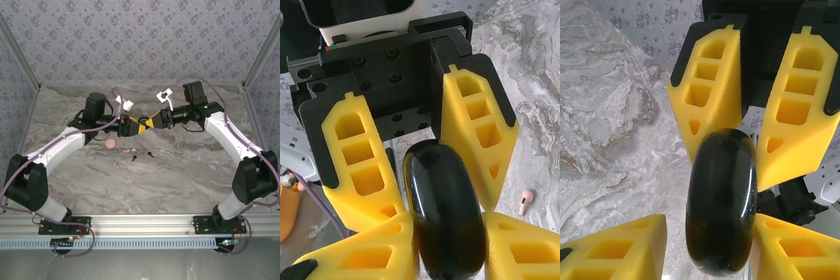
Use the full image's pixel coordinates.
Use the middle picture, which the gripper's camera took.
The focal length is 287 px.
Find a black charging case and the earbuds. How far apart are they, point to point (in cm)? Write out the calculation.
Black charging case: at (445, 214), depth ≈ 7.8 cm
Earbuds: at (526, 199), depth ≈ 35.5 cm
Difference in the image plane ≈ 12.4 cm
Depth difference = 35.5 − 7.8 = 27.7 cm
Straight-line distance = √(difference in the image plane² + depth difference²) = √(12.4² + 27.7²) = 30.3 cm
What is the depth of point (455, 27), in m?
0.155
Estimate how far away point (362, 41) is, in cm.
13.3
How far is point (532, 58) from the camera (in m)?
0.487
